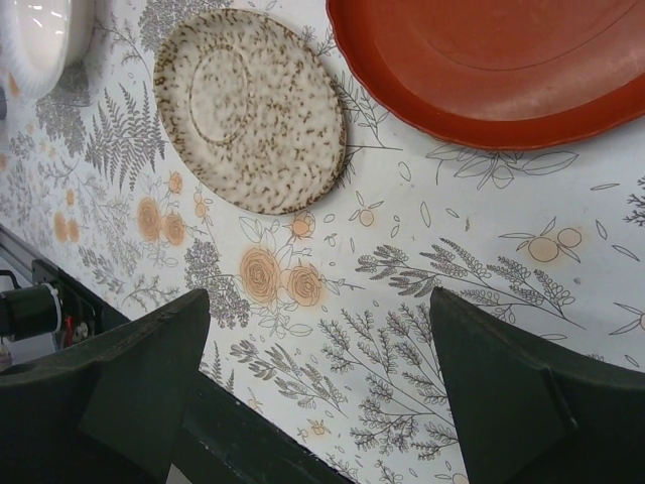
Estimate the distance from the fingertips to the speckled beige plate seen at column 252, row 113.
Distance from the claw tips to the speckled beige plate seen at column 252, row 113 is estimated at 15.6 centimeters.
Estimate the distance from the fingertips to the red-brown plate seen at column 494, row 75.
Distance from the claw tips to the red-brown plate seen at column 494, row 75 is estimated at 12.2 centimeters.
